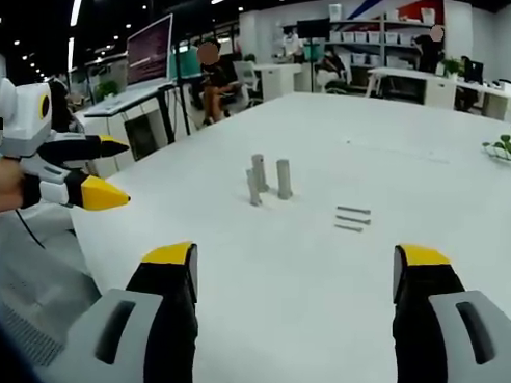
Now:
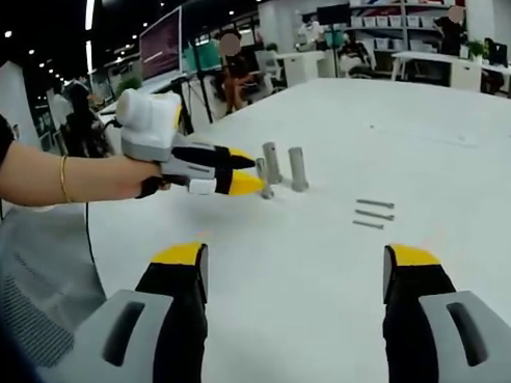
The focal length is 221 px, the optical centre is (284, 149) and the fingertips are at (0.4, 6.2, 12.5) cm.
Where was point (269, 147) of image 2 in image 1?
[258, 159]
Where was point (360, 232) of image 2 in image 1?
[340, 235]
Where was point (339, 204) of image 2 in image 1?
[320, 211]
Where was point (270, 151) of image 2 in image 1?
[259, 162]
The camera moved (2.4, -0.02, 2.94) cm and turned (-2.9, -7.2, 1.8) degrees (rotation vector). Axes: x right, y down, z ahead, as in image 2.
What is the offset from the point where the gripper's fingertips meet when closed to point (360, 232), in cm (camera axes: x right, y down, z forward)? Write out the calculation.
Match in image 1: (340, 235)
Lens distortion: too large to triangulate
Depth ≈ 23.6 cm
Right of the camera ≈ 8.9 cm
Down from the camera ≈ 9.7 cm
Offset = (right, down, depth) - fingertips = (8.9, 9.7, 23.6) - (0.4, 6.2, 12.5) = (8.5, 3.5, 11.1) cm
Would closing now pinch that exact spot? no
